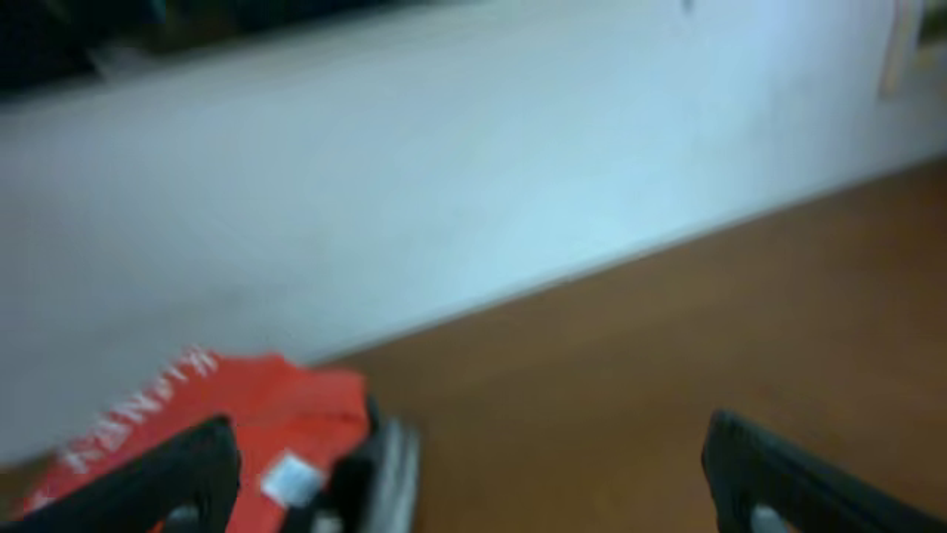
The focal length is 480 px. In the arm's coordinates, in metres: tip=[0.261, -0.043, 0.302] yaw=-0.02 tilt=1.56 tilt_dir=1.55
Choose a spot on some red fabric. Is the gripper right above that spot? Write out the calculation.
Red fabric: pixel (293, 407)
Spot straight below the gripper: below the picture
Gap right in the picture ≈ -0.188 m
Gap up in the picture ≈ 0.228 m
Picture right, in the arm's axes = (cos(yaw), sin(yaw)) = (cos(-0.02), sin(-0.02)) = (1.000, -0.020)
Picture up, in the arm's axes = (-sin(yaw), cos(yaw)) = (0.020, 1.000)
Move = gap right × picture right + gap up × picture up = -0.188 × (1.000, -0.020) + 0.228 × (0.020, 1.000) = (-0.183, 0.232) m
Target = tip + move = (0.261, -0.043) + (-0.183, 0.232) = (0.078, 0.189) m
Distance to move = √((-0.183)² + 0.232²) = 0.295 m
Lined up (within 0.02 m)? 0.295 ≥ 0.02, so no
